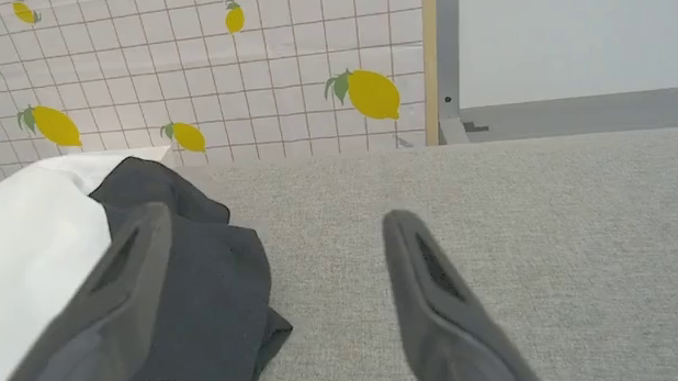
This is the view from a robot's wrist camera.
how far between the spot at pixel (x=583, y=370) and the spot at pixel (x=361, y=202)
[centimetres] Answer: Estimated: 15.1 centimetres.
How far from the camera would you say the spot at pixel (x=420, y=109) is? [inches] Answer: The depth is 35.4 inches.
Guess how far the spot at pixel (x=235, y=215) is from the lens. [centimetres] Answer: I'd estimate 33.5 centimetres.
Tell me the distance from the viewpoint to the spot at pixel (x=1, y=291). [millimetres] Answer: About 210 millimetres.
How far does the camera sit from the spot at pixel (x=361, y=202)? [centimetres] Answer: The spot at pixel (x=361, y=202) sits about 33.8 centimetres away.
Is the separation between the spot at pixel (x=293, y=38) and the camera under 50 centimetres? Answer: no
